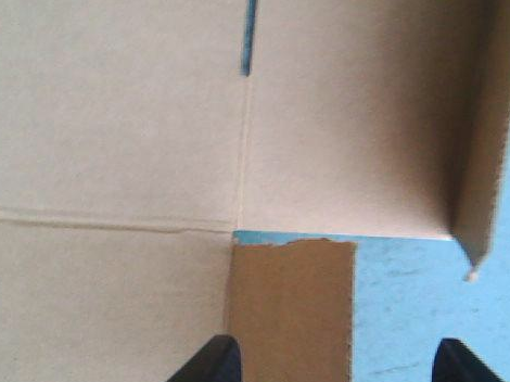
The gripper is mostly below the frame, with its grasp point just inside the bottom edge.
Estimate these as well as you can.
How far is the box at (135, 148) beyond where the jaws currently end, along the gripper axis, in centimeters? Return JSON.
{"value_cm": 9.6}
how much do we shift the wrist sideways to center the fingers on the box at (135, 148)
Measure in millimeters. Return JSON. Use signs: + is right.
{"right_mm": -75}
